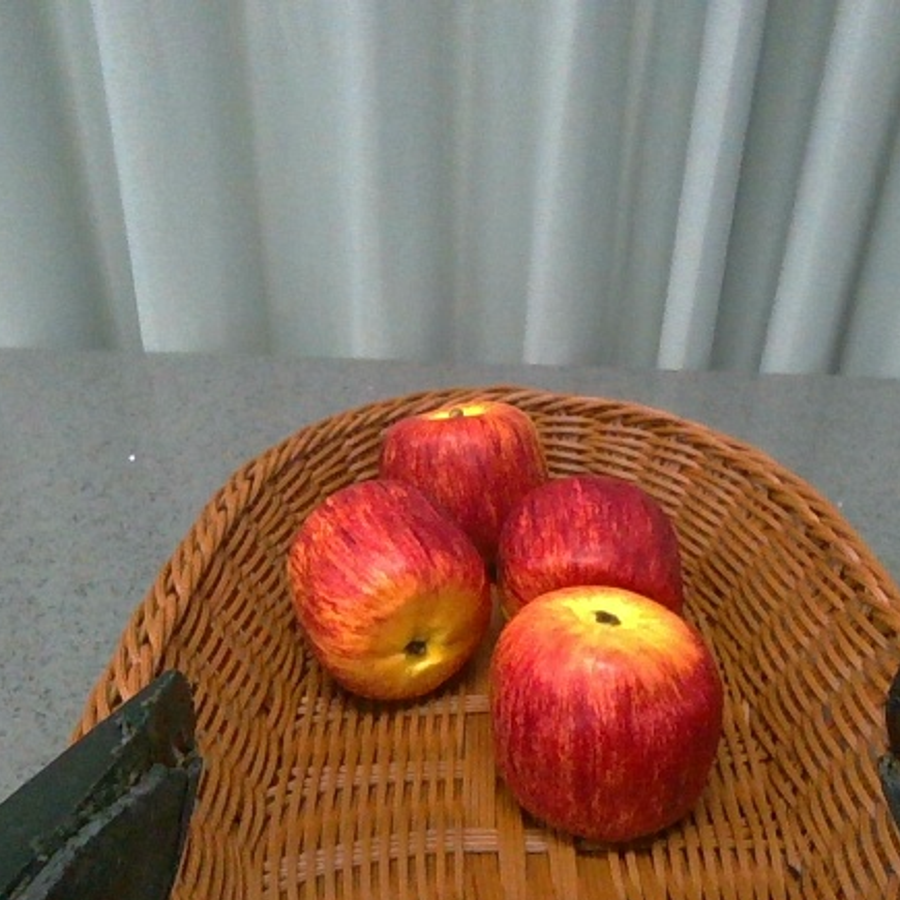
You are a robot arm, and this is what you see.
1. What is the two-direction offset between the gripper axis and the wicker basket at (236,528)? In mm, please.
87 left and 89 down
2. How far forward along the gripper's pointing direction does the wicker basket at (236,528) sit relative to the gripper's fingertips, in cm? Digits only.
18.2
